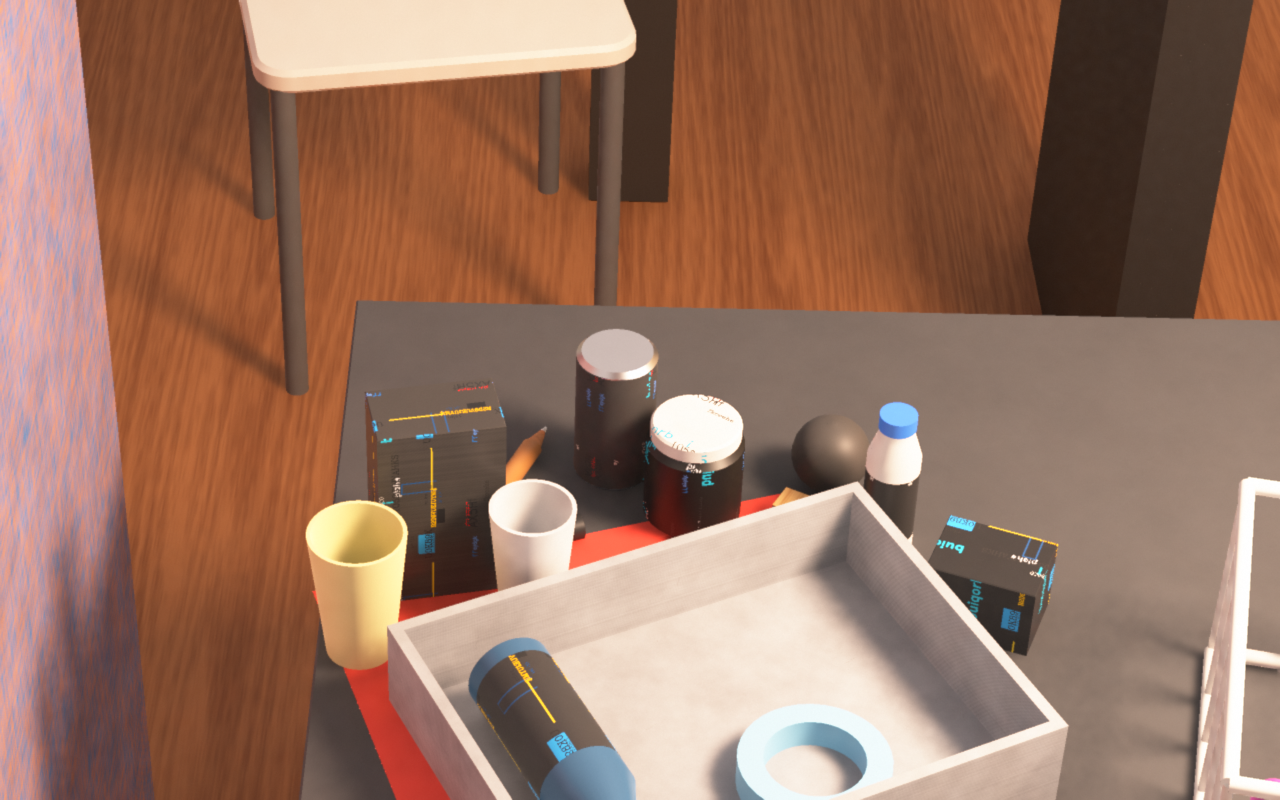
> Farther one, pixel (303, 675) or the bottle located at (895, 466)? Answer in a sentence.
Checking pixel (303, 675) against the bottle located at (895, 466), the farther from the camera turns out to be pixel (303, 675).
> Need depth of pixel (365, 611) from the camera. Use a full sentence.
The distance between the camera and pixel (365, 611) comes out to 2.2 metres.
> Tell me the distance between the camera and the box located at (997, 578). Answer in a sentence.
In camera coordinates, the box located at (997, 578) has a depth of 2.2 metres.
